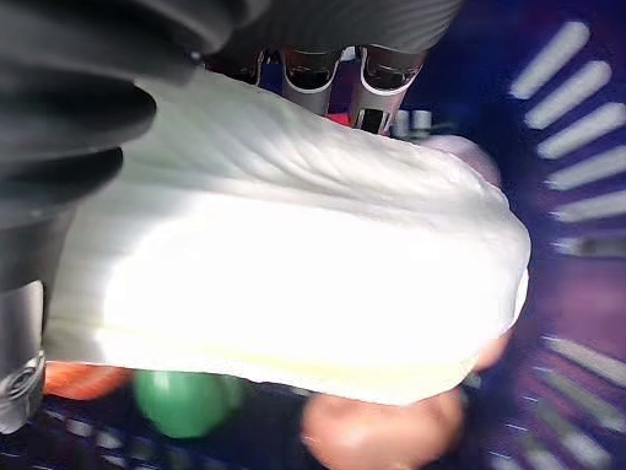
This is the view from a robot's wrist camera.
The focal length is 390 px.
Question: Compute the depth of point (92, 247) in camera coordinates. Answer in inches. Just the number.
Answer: 3.4

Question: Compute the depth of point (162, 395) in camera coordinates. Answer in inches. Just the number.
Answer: 10.1

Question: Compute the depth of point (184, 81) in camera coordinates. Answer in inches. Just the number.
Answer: 2.7

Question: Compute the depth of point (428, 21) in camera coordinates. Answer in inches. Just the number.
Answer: 3.5

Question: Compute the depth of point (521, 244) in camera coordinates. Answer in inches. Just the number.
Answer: 4.9

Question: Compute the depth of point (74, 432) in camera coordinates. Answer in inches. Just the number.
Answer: 9.8

